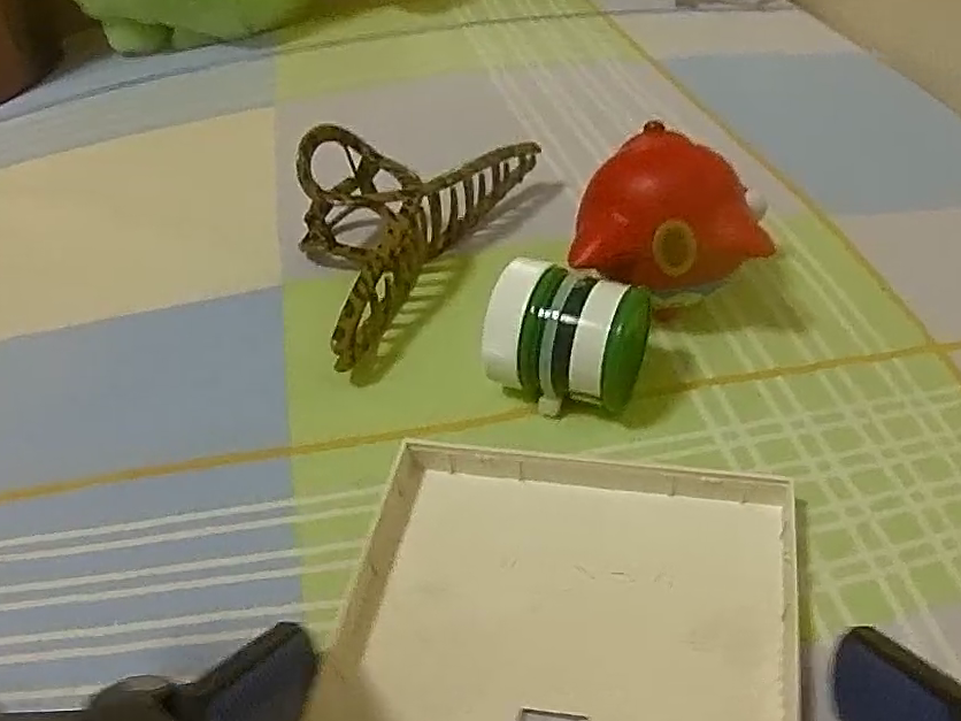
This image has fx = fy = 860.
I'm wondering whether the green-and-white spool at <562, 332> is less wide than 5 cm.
Yes
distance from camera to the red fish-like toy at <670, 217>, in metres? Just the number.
0.207
